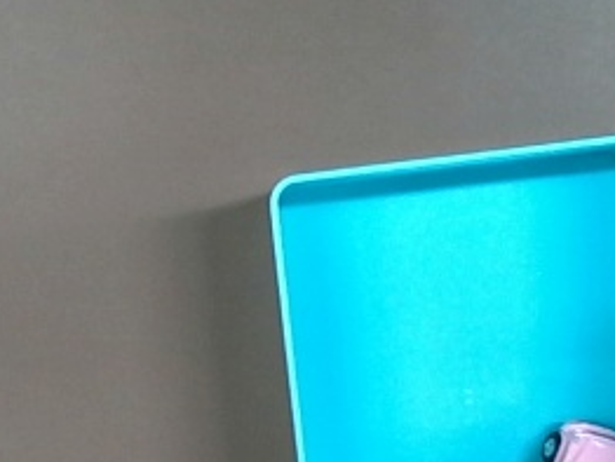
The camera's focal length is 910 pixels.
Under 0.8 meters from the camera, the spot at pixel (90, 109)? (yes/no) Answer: Yes
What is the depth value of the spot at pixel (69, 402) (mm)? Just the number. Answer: 588
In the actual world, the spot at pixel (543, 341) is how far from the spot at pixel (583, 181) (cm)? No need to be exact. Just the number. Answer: 11
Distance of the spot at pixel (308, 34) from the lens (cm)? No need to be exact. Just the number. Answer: 59
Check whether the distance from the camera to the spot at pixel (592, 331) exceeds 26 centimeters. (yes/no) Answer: Yes
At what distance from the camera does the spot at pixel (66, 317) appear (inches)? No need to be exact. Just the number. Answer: 23
